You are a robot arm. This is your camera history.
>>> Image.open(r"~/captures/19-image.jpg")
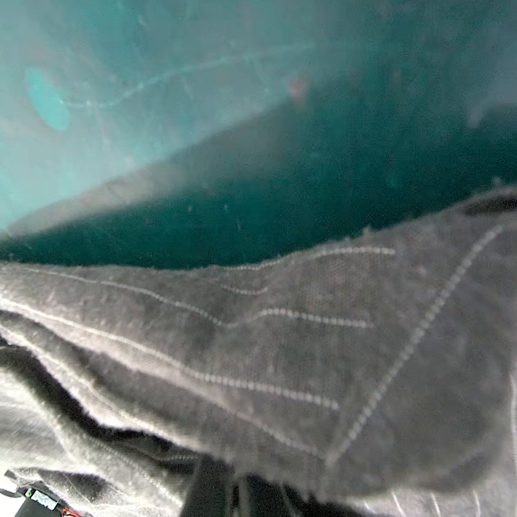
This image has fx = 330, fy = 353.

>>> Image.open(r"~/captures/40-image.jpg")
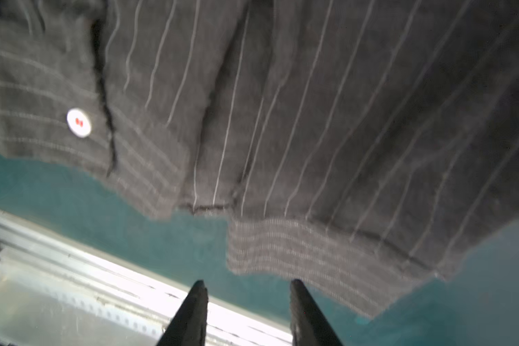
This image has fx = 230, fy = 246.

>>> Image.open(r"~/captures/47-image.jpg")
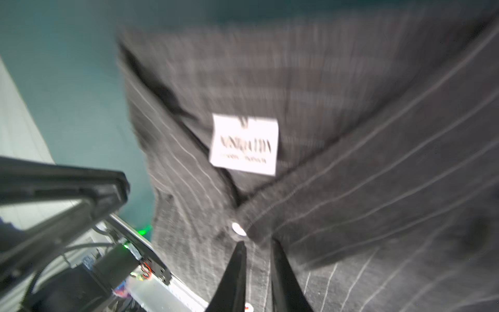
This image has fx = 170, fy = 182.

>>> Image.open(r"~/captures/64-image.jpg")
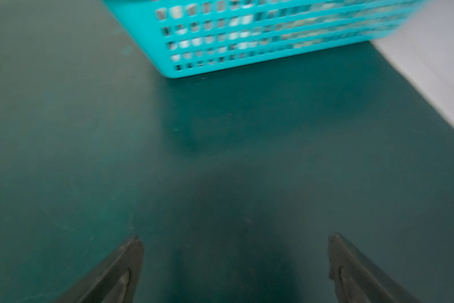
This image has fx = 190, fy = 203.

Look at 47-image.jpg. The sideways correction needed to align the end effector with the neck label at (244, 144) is 3 mm to the left.
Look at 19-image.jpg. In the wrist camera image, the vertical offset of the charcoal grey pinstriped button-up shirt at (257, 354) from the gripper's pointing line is 29 mm up.
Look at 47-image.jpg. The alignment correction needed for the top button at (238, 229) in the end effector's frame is 7 mm to the left and 6 mm up.
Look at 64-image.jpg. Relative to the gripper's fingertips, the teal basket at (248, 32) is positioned 19 mm to the right, 90 mm up and 137 mm forward.
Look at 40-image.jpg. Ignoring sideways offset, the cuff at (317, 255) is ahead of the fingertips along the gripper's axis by 26 mm.
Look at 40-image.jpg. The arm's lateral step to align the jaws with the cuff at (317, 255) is 41 mm to the right.
